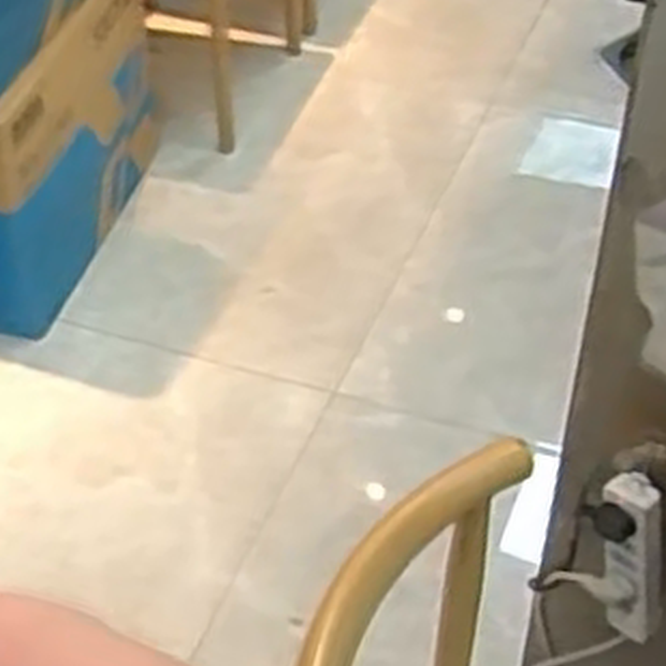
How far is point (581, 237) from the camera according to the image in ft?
7.043

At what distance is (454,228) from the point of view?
2231 millimetres

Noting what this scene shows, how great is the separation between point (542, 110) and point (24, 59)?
3.325ft

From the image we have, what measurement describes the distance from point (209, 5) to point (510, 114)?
0.626 m

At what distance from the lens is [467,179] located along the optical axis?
7.518 ft

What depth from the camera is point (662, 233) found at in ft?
3.363

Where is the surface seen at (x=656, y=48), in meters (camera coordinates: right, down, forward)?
(0.228, -0.199, 0.964)

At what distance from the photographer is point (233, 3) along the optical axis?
2.605m

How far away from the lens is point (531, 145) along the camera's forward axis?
2.343m

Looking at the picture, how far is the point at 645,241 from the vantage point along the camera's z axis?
1.038 meters

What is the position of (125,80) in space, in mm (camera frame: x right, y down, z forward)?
(-318, -382, 2048)

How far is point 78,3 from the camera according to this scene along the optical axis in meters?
1.836

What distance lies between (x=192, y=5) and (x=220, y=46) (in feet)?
0.331

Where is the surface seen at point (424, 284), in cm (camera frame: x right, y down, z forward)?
(14.5, -7.4, 211.9)

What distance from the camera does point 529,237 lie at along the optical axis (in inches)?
85.50
